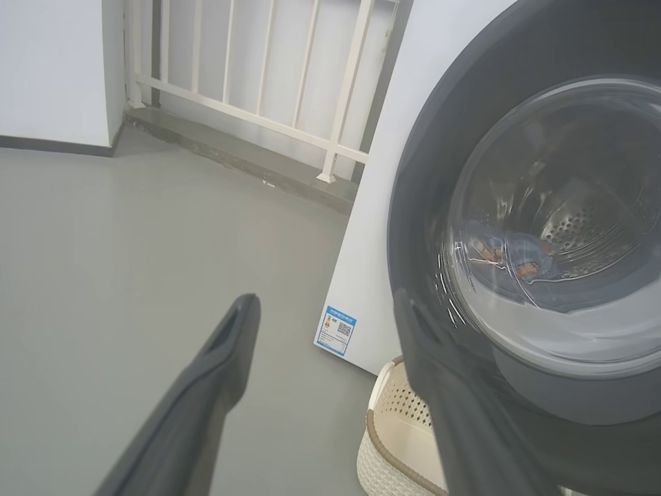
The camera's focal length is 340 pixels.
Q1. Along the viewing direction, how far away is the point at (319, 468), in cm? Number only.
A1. 52.0

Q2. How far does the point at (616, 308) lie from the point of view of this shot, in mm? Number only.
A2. 476

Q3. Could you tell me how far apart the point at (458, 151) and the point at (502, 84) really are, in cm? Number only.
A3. 9.7

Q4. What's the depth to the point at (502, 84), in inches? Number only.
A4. 15.6

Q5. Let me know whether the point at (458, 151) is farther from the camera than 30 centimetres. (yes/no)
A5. Yes

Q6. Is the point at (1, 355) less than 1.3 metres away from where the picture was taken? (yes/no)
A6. Yes

